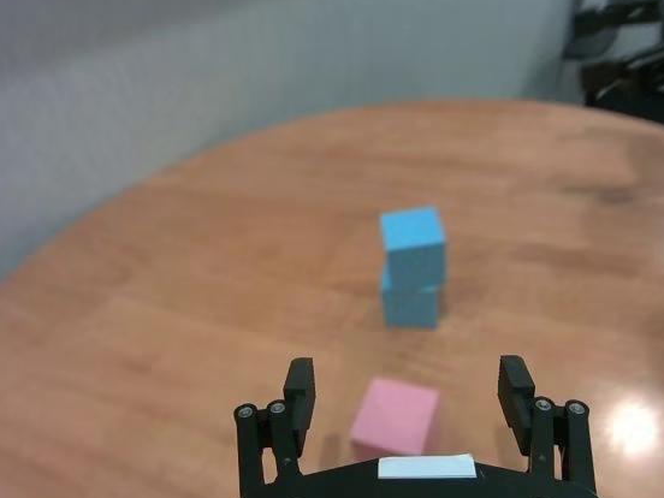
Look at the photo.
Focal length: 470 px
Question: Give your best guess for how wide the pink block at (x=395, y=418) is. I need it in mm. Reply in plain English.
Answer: To fit around the pink block at (x=395, y=418), the fingers should spread 30 mm.

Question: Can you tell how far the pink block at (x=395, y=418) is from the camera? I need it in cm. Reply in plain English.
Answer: Measured from the camera, the pink block at (x=395, y=418) is 18.9 cm away.

